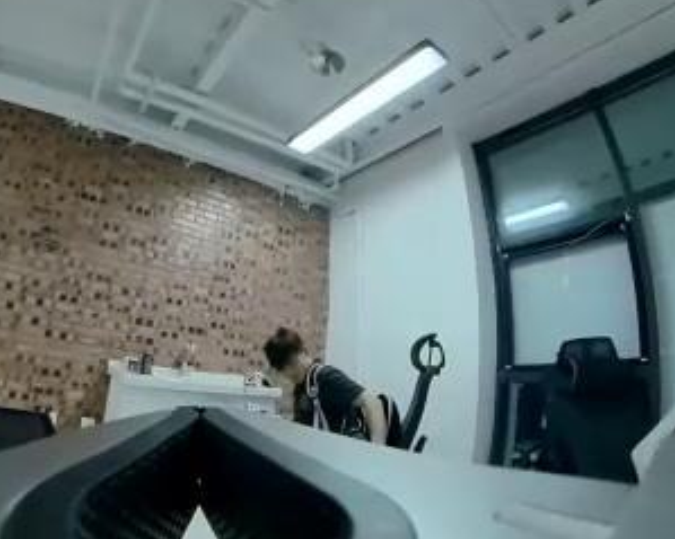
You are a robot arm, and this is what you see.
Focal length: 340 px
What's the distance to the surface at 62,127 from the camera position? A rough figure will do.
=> 167 cm
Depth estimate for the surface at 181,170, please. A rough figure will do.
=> 232 cm
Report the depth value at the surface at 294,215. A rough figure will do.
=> 306 cm
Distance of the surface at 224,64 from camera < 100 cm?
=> Nope
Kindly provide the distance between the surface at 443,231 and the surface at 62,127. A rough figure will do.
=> 276 cm
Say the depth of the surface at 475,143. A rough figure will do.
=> 271 cm
